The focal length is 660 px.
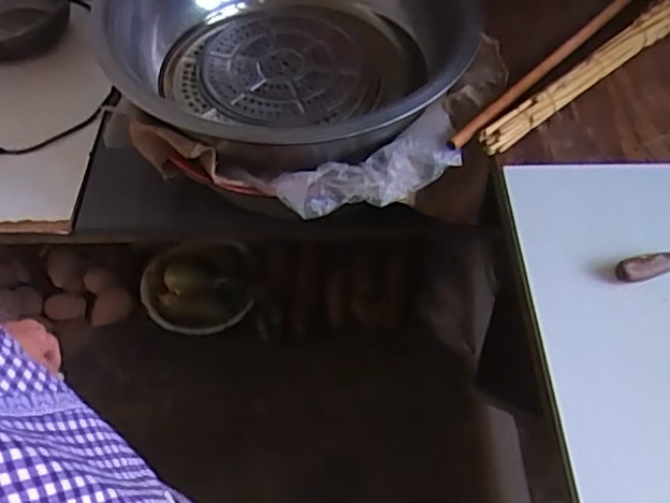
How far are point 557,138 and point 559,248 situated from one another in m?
0.216

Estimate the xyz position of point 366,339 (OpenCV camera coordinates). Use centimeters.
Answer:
(7.3, 20.2, 151.5)

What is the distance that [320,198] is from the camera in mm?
847

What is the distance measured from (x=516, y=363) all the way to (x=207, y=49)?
730 millimetres

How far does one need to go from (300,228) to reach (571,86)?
0.459 metres

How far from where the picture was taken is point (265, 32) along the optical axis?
111.1cm

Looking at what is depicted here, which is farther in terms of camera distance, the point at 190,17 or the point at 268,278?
the point at 268,278

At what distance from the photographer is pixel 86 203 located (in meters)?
1.047

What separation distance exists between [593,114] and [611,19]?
0.228 meters

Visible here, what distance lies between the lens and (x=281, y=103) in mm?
1014

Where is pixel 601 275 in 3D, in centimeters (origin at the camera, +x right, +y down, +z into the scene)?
(29.1, 2.6, 71.5)

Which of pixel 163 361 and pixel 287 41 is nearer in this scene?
pixel 287 41

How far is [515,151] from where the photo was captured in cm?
87.4

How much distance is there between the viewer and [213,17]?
1.113 m

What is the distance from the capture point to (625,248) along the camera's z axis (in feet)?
2.398

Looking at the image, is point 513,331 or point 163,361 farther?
point 163,361

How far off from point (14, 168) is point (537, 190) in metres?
0.899

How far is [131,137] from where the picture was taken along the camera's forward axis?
3.106ft

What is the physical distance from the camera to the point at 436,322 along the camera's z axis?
1443 mm

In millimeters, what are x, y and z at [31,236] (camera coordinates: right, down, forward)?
(-513, -25, 1110)

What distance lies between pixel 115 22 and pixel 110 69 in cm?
14.7
